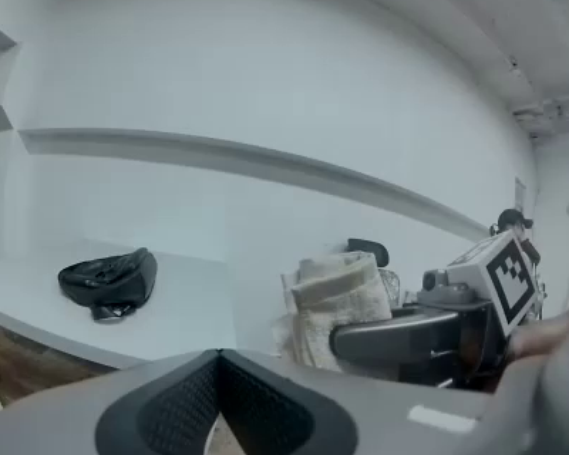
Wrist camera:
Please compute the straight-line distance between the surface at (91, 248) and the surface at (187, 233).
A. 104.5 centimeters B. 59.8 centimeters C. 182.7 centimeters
B. 59.8 centimeters
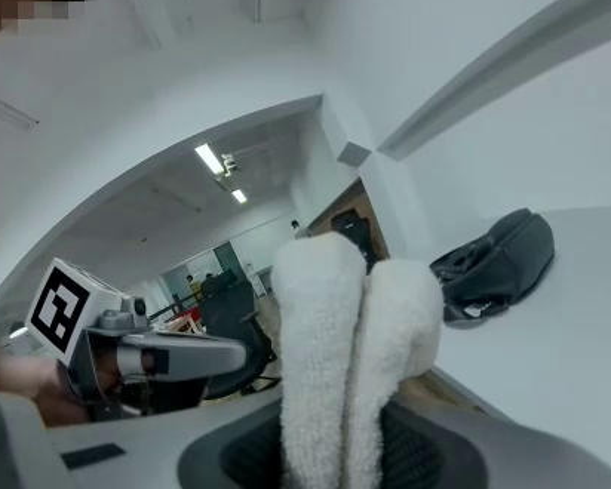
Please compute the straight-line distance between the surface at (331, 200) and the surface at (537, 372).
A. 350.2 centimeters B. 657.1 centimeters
A. 350.2 centimeters
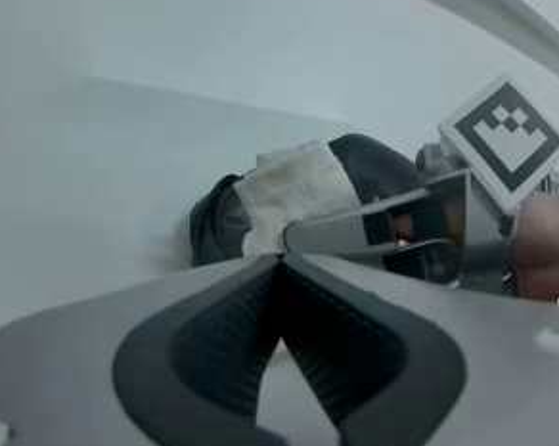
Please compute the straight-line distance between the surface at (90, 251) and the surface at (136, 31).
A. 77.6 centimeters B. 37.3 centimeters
A. 77.6 centimeters
